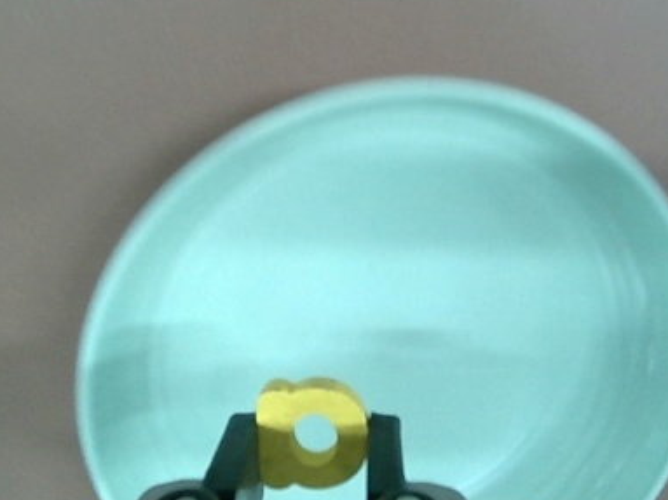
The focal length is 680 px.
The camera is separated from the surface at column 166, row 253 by 202 mm.
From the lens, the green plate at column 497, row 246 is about 222 mm away.
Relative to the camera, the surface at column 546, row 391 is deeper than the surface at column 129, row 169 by 33 mm.
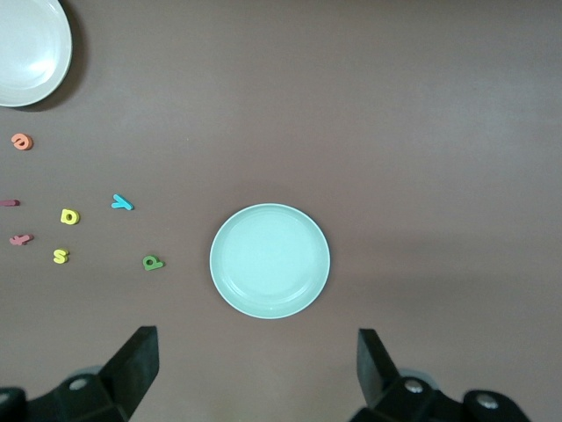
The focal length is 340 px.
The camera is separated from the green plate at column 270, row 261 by 583 mm.
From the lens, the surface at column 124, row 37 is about 526 mm away.
